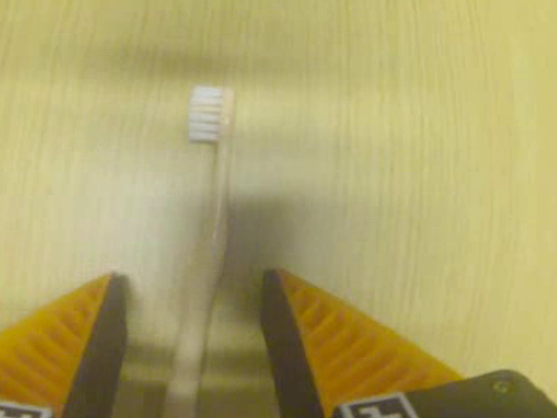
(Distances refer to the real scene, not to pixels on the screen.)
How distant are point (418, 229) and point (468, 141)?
45mm

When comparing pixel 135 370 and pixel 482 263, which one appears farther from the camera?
pixel 482 263

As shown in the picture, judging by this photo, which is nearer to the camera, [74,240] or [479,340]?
[74,240]

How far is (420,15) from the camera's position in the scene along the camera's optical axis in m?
0.174

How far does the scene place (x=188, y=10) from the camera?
0.514 ft

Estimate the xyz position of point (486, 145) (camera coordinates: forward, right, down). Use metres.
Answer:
(0.177, 0.086, -0.024)

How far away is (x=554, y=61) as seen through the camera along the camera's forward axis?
0.608 feet

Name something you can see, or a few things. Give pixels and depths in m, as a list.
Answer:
- toothbrush (193,331): 0.153 m

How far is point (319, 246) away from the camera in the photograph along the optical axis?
6.46 inches

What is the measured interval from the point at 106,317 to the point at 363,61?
0.446ft

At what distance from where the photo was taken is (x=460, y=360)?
0.175 meters

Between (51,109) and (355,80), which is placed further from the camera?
(355,80)

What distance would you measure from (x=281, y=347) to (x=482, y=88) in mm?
138

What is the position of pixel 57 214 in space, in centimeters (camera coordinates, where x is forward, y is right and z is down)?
(14.8, -7.4, 0.5)

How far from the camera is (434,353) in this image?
0.173 metres

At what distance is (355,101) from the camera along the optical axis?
0.549 ft

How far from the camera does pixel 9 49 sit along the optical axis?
14.3cm

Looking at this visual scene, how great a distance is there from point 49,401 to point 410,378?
80 mm
